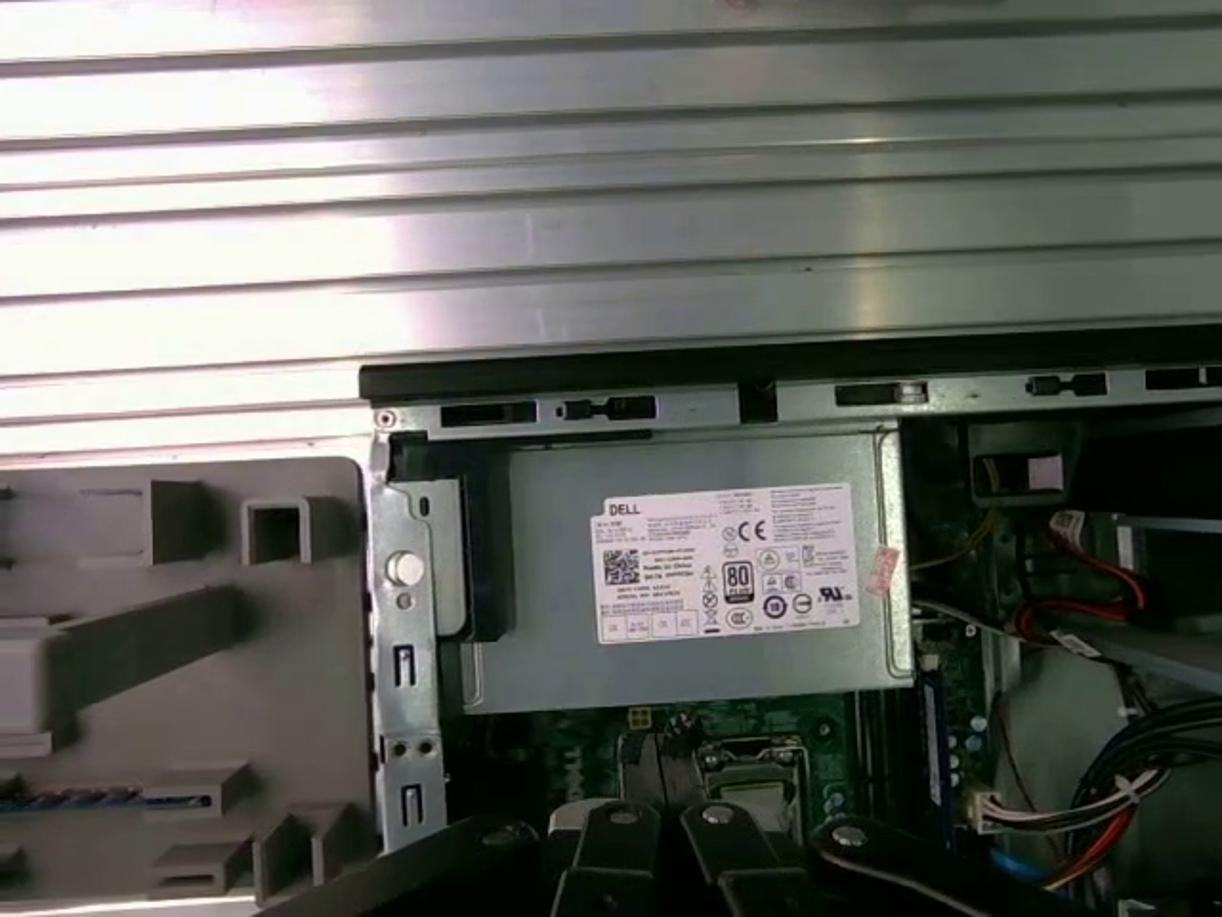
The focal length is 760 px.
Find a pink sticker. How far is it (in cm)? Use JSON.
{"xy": [888, 554], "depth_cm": 22.3}
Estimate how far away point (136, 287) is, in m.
0.379
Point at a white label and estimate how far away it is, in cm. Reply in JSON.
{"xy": [715, 562], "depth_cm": 22.2}
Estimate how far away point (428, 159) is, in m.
0.383
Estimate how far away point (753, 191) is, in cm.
38.6
